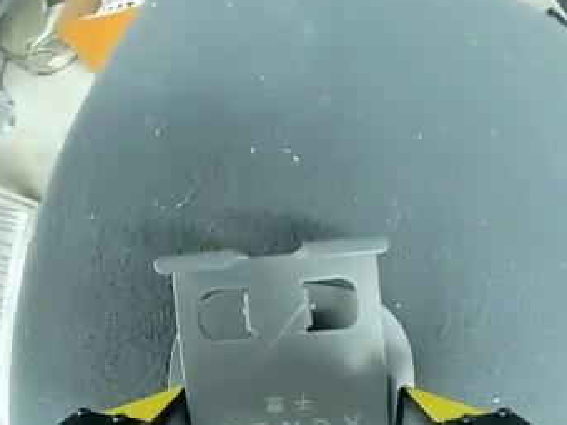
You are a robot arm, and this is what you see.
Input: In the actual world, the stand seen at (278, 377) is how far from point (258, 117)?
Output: 93 mm.
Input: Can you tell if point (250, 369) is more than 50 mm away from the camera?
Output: Yes.
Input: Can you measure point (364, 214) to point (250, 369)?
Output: 65 mm.
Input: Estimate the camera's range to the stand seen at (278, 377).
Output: 89 mm.
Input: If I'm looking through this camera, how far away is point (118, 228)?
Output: 121 mm.
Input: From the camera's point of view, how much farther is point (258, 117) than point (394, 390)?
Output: 27 mm.
